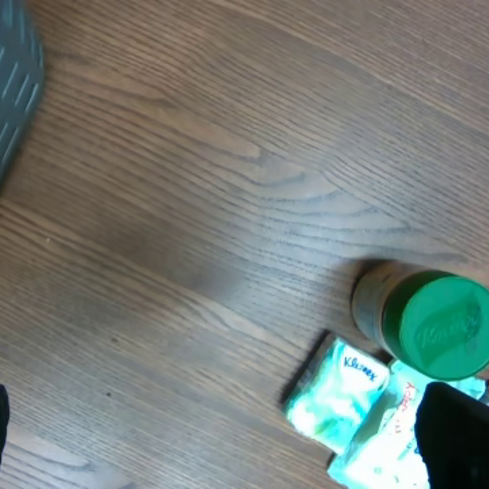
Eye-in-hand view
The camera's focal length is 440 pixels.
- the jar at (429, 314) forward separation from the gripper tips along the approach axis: 14.9 centimeters
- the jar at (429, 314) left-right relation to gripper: right
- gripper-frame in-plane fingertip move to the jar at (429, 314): 13.5 centimeters to the right, 8.2 centimeters down
